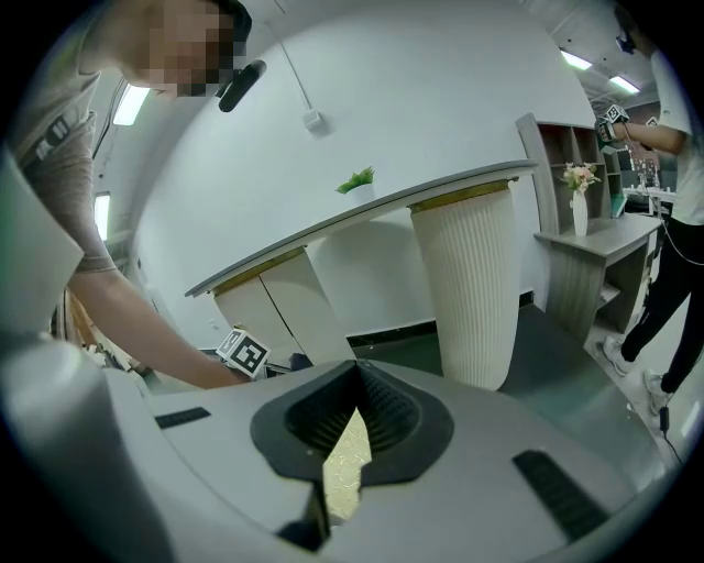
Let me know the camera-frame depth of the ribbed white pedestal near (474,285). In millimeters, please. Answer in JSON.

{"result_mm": 358}

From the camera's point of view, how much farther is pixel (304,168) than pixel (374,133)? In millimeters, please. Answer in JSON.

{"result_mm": 113}

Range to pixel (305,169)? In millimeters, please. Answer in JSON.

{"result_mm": 751}

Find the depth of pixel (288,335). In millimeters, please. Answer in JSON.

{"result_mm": 504}

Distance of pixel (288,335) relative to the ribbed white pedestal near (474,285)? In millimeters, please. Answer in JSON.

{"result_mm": 554}

